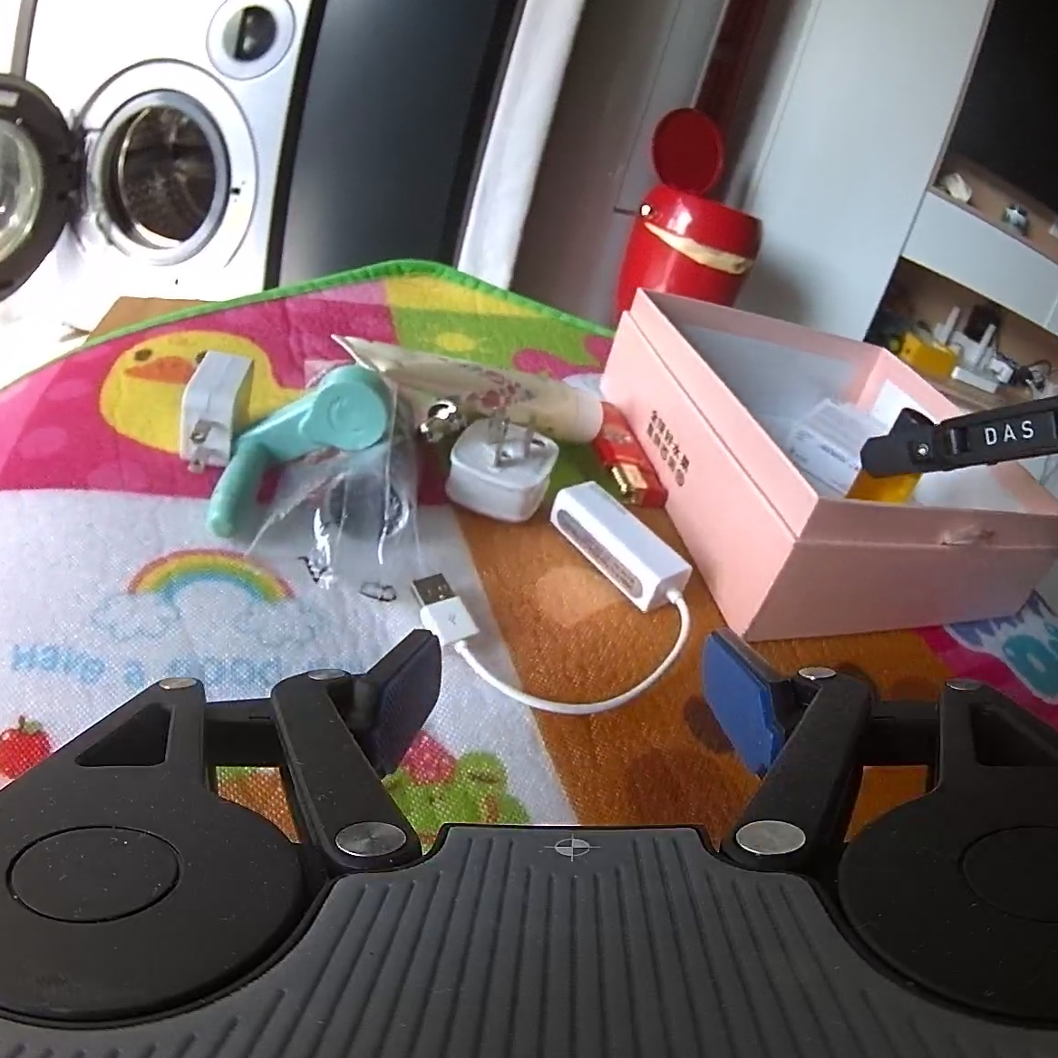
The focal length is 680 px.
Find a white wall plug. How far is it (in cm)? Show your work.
Position in the image: (500, 475)
Endpoints: (451, 452), (546, 486)
Size in the image = sqrt((546 - 451)^2 + (486 - 452)^2) = 101 px
Real size ≈ 4.1 cm
Distance = focal length * real size / size in the image = 680 * 4.1 / 101 = 27.6 cm
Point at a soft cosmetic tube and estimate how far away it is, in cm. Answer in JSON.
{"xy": [476, 389], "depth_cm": 27.6}
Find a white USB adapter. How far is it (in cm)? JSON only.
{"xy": [620, 548], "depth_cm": 25.7}
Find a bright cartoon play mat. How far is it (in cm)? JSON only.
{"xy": [69, 567], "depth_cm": 17.9}
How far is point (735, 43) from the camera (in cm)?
155.8
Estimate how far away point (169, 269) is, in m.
1.201
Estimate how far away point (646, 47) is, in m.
1.211
